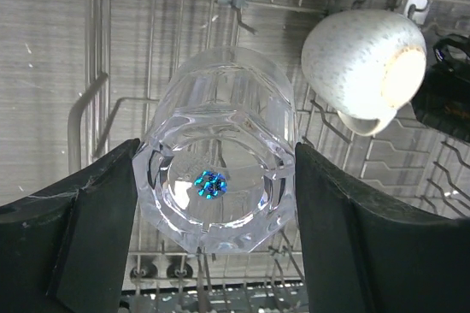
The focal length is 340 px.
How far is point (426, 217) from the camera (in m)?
0.069
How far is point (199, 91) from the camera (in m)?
0.140
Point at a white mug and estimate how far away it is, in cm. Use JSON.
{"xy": [365, 55], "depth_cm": 26.0}
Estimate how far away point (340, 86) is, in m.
0.276
